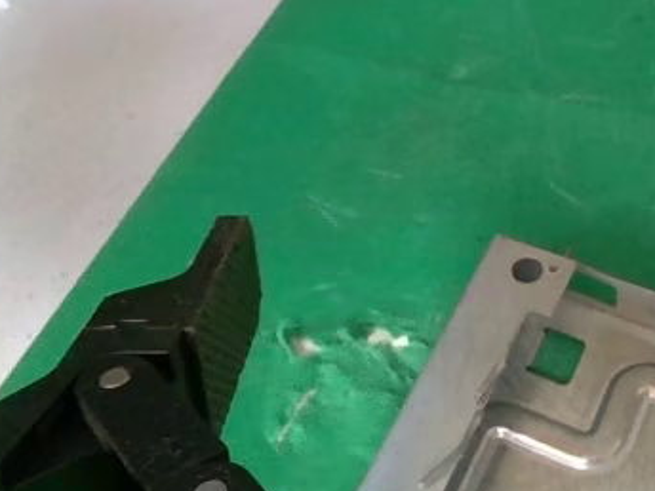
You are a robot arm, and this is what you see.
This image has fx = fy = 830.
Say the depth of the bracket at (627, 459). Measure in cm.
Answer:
20.5 cm.
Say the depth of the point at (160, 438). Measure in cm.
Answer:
10.4 cm.
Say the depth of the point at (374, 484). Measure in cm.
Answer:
19.8 cm.
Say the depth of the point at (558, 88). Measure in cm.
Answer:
27.8 cm.
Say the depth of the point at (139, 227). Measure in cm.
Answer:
28.6 cm.
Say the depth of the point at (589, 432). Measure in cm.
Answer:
21.1 cm.
